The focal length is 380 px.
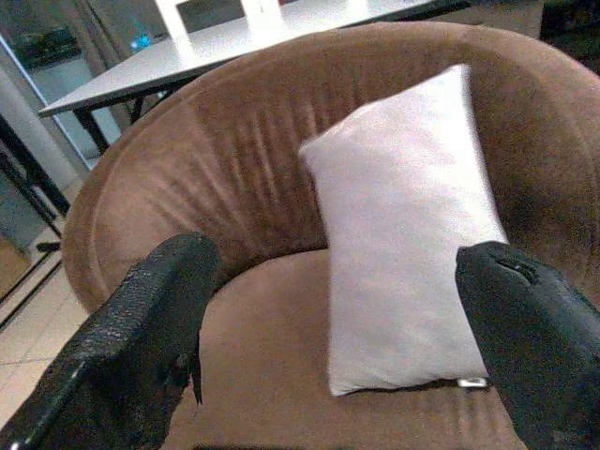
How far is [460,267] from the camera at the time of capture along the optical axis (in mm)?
102

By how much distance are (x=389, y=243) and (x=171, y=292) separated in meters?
0.417

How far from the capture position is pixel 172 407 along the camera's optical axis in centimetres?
7.3

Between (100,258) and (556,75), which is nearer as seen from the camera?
(556,75)

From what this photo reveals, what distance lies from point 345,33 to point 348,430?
2.065ft

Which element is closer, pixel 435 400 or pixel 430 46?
pixel 435 400

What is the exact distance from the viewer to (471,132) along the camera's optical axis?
19.76 inches

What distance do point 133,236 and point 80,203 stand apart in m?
0.108

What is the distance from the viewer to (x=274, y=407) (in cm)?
50.7

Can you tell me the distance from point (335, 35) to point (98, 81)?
71.3 centimetres

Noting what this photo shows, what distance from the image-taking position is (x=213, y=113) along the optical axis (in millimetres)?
705

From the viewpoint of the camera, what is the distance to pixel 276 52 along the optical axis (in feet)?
2.316

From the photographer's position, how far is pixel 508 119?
511 millimetres

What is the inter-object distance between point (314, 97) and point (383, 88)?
121 millimetres

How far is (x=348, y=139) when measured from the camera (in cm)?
55.3

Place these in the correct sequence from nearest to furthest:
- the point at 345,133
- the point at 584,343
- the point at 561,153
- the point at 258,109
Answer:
the point at 584,343
the point at 561,153
the point at 345,133
the point at 258,109

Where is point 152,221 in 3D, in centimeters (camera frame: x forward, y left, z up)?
(66.3, 26.8, 0.5)

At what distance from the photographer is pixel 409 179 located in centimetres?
48.5

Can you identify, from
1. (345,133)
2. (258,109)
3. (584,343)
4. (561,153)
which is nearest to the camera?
(584,343)

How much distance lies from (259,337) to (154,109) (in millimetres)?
472

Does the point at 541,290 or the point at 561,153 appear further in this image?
the point at 561,153

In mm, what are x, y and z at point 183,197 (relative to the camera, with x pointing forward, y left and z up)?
(694, 223, 50)

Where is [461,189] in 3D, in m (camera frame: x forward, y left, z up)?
(0.466, -0.189, 0.043)
